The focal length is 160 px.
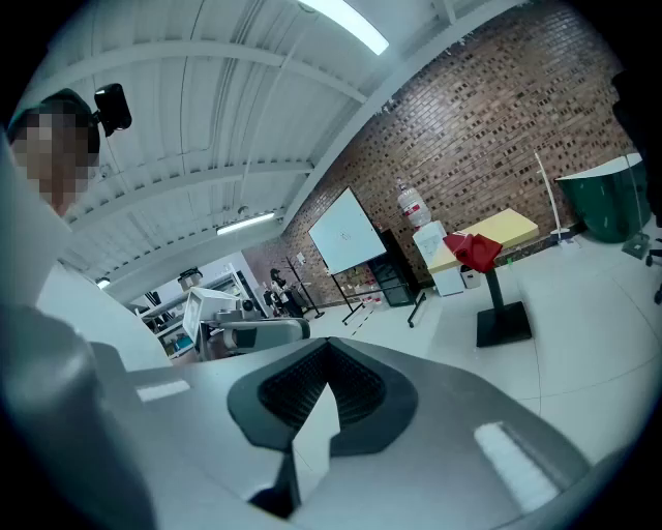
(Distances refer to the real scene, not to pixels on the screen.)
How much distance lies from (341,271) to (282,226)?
8.556 feet

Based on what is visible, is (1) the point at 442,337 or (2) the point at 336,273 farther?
(2) the point at 336,273

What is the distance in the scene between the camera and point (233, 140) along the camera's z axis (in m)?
1.443

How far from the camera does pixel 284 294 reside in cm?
379.0

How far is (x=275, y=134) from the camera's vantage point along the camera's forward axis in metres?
1.740

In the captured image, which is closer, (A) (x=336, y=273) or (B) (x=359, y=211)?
(B) (x=359, y=211)

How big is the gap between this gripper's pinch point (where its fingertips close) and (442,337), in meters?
1.570

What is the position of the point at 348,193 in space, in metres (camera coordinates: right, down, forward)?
(0.223, -0.830, 1.777)

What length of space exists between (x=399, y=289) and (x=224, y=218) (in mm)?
3508

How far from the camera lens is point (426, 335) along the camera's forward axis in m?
1.290

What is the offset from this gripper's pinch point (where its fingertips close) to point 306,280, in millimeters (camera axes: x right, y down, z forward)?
(-647, 457, 4342)

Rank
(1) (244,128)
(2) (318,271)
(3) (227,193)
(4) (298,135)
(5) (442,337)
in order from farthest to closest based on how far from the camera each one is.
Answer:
(2) (318,271) > (3) (227,193) > (4) (298,135) > (1) (244,128) > (5) (442,337)

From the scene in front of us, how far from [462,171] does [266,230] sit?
13.824 ft

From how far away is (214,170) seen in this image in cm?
165.2

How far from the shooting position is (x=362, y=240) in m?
1.915

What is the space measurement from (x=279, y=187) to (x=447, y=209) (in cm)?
304.2

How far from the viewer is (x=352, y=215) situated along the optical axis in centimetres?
187.4

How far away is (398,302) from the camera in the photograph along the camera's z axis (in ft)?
6.881

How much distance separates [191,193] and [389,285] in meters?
3.159

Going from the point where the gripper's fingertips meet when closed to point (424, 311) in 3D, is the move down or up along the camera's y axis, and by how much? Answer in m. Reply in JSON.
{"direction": "down", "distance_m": 0.532}

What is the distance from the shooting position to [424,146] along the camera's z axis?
143.1cm

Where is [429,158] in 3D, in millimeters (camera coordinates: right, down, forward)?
(1183, -1220, 1460)

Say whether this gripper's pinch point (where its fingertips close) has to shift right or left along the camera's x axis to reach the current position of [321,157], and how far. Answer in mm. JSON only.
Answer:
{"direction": "left", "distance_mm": 143}

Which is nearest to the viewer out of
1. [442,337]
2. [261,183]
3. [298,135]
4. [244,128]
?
[442,337]

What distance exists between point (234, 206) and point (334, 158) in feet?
6.833

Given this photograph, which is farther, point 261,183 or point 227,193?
point 261,183

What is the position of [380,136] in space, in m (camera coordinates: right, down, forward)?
(0.681, -1.694, 1.712)
